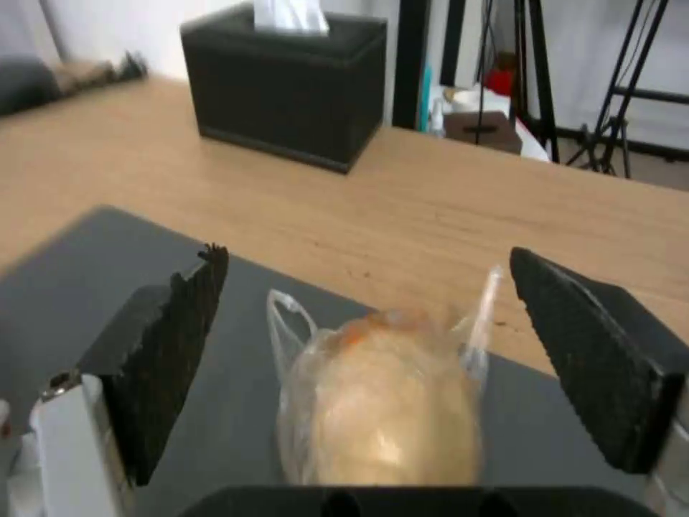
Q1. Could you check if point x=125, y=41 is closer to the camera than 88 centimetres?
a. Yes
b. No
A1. a

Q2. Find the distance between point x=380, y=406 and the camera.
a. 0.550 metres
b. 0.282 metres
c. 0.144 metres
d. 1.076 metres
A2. c

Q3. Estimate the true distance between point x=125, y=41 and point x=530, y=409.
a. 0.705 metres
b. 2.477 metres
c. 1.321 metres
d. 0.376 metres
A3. a

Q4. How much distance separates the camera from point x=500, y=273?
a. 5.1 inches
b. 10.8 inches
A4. b

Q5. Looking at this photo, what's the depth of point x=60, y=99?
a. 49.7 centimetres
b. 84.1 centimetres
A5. a

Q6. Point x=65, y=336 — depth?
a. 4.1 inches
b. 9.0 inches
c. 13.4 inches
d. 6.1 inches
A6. b

